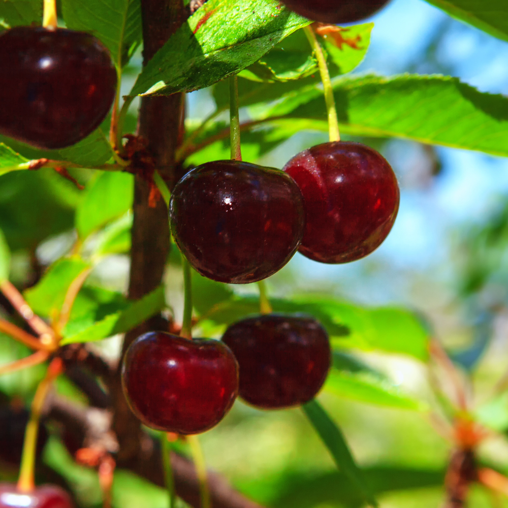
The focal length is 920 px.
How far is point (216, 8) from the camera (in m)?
0.131
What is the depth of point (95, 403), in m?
0.259
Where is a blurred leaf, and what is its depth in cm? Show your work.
Pixel: (120, 320)
Edge pixels: (62, 344), (164, 298)
Size in pixels = sqrt((164 - 62)**2 + (344 - 298)**2) = 112 px
Real size ~ 1.9 cm
Depth = focal length * real size / size in pixels = 920 * 1.9 / 112 = 15.6 cm
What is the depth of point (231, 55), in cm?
12.8
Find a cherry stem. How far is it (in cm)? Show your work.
Pixel: (34, 427)
Edge pixels: (20, 491), (54, 358)
Size in pixels = sqrt((54 - 20)**2 + (491 - 358)**2) = 137 px
Real size ~ 3.2 cm
Depth = focal length * real size / size in pixels = 920 * 3.2 / 137 = 21.5 cm
